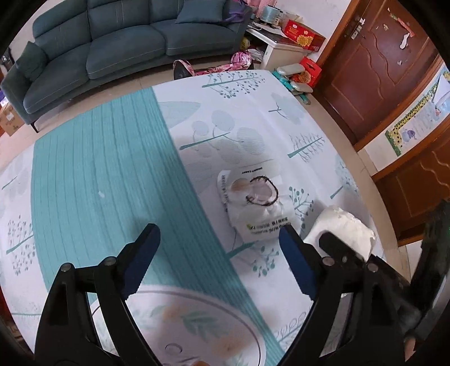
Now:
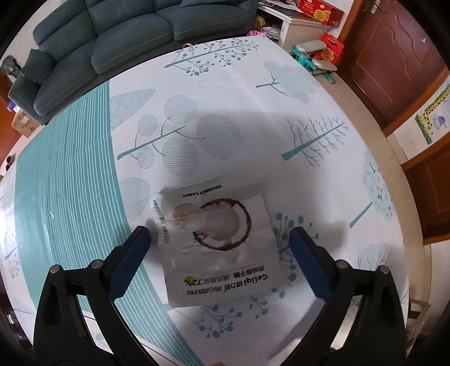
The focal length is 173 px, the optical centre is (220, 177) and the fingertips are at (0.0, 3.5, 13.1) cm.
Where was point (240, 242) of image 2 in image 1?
[273, 202]
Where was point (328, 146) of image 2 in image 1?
[313, 151]
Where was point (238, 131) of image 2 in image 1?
[262, 139]
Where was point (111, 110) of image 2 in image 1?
[163, 112]
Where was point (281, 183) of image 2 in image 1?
[290, 170]
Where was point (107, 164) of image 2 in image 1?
[170, 152]
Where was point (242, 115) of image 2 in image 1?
[262, 129]
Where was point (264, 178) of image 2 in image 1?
[281, 166]
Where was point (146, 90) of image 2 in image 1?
[192, 102]
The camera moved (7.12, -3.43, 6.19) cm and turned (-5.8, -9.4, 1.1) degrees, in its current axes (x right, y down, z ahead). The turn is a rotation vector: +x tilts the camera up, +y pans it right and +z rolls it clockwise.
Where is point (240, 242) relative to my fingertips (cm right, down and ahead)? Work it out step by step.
Match in image 1: (273, 202)
Lens distortion: small
Corrected for the turn = (273, 202) rotated by (5.8, 9.4, -1.1) degrees = (306, 184)
Parallax in x = 306 - 240 = 66 px
Pixels from centre = 306 - 220 = 86 px
Depth = (focal length * move right - pixels from centre * move ahead) / parallax = (173 * 7.12 - 86 * 6.19) / 66 = (1231.76 - 532.34) / 66 = 699.42 / 66 = 10.6 cm
Right of the camera: about 1.3 cm
Down from the camera: about 4.2 cm
Offset = (right, down, depth) - fingertips = (1.3, 4.2, 10.6) - (0.0, 3.5, 13.1) = (1.3, 0.7, -2.5) cm
Would the fingertips close on that exact spot? maybe
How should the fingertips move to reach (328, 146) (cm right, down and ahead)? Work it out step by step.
Match in image 1: (313, 151)
Lens distortion: significant, but it mostly cancels in the depth
Corrected for the turn = (313, 151) rotated by (5.8, 9.4, -1.1) degrees = (356, 126)
Parallax in x = 356 - 328 = 28 px
Pixels from centre = 356 - 220 = 136 px
Depth = (focal length * move right - pixels from centre * move ahead) / parallax = (173 * 7.12 - 136 * 6.19) / 28 = (1231.76 - 841.84) / 28 = 389.92 / 28 = 13.9 cm
Right of the camera: about 10.2 cm
Down from the camera: about -3.0 cm
Offset = (right, down, depth) - fingertips = (10.2, -3.0, 13.9) - (0.0, 3.5, 13.1) = (10.2, -6.5, 0.8) cm
Would the fingertips close on that exact spot? no
